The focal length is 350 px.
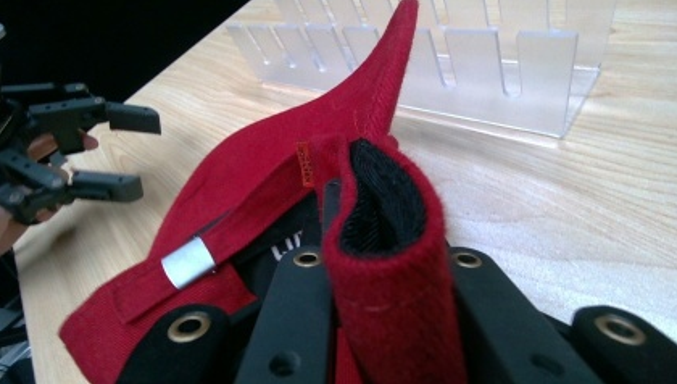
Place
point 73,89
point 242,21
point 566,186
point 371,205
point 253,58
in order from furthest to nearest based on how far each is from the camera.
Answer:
1. point 242,21
2. point 253,58
3. point 73,89
4. point 566,186
5. point 371,205

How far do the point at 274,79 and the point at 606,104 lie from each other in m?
0.28

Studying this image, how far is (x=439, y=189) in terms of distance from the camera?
0.21m

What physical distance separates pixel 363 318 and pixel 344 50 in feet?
0.78

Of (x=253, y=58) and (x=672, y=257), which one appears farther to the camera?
(x=253, y=58)

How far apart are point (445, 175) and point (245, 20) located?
1.411 feet

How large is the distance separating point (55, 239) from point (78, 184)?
0.541ft

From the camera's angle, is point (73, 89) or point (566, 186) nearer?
point (566, 186)

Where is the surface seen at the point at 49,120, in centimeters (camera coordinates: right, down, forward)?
(-20.8, -5.2, 25.0)

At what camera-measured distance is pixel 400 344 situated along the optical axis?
0.195 ft

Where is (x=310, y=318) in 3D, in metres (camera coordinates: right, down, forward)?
(-0.005, 0.022, 0.062)

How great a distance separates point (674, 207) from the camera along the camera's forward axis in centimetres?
16.1

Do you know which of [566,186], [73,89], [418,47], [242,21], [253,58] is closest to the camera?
[566,186]

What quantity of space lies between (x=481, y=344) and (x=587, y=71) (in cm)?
23.4

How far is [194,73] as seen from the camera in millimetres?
460

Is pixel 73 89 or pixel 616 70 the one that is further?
pixel 73 89

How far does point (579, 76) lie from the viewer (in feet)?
0.73

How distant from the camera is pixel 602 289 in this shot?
15.2 centimetres

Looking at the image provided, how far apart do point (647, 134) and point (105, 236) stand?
0.40 meters

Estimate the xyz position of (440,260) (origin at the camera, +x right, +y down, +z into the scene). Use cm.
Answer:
(1.8, 1.2, 6.1)

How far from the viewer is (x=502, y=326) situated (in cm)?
6.0

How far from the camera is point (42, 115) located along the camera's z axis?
24.6 cm

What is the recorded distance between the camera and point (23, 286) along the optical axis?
31.4cm
